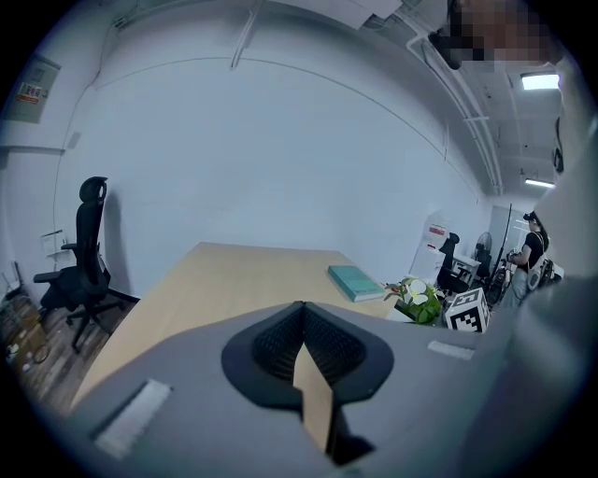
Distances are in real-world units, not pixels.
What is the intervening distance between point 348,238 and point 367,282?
1.882 feet

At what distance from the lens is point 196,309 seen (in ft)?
1.069

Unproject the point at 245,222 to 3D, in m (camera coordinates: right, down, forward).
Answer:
(-0.353, -0.090, 0.889)

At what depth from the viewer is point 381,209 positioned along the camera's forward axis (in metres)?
1.124

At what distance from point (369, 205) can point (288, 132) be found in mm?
827

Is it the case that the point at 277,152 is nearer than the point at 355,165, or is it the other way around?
the point at 277,152

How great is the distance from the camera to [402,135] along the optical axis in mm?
975

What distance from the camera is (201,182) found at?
751 millimetres

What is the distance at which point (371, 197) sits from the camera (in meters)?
1.064

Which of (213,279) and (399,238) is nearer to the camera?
(213,279)

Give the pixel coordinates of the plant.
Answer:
(420, 298)

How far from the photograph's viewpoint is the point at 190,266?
0.517 m

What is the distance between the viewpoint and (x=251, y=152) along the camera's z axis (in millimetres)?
777

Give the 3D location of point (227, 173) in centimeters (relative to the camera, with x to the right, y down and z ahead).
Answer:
(-44.3, -39.2, 77.8)

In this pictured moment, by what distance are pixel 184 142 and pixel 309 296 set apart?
1125 millimetres

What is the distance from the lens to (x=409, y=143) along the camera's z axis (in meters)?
1.015

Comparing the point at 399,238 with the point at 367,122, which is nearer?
the point at 367,122

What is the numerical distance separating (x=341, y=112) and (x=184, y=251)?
150.8 centimetres
